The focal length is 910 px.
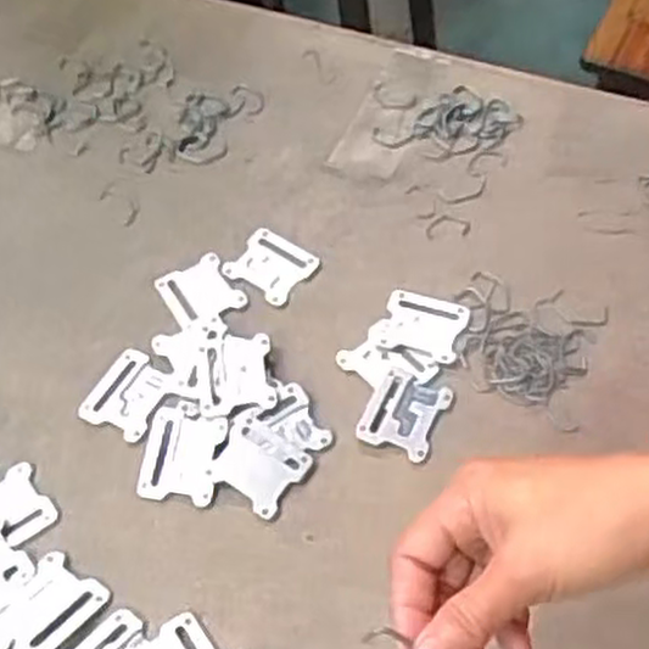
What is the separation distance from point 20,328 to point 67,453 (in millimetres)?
102

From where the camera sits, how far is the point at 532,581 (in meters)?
0.31

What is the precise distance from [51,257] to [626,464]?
0.44 m

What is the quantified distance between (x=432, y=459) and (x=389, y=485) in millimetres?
29

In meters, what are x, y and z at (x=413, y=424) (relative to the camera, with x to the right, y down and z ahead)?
(0.053, 0.059, 0.534)

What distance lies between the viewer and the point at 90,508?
1.747 feet

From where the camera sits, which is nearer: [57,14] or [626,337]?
[626,337]

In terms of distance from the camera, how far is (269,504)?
1.703ft

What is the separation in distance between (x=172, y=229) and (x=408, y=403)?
0.21 meters

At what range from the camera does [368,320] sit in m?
0.58

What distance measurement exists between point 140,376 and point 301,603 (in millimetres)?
175

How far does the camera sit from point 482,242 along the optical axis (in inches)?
23.71

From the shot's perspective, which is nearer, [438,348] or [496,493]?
[496,493]

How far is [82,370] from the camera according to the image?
58.6 cm

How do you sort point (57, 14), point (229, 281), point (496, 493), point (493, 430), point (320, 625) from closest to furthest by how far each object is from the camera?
point (496, 493)
point (320, 625)
point (493, 430)
point (229, 281)
point (57, 14)

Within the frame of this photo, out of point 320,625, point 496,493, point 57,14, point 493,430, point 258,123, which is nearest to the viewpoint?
point 496,493

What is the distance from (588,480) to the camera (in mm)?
317

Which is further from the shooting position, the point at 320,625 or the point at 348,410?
the point at 348,410

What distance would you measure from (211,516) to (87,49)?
0.40 m

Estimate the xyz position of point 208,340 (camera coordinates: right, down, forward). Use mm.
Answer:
(-68, 10, 565)

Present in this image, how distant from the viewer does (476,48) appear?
208.5cm

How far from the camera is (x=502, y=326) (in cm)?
56.6

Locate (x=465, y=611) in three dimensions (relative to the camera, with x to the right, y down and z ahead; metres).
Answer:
(0.051, 0.104, 0.322)
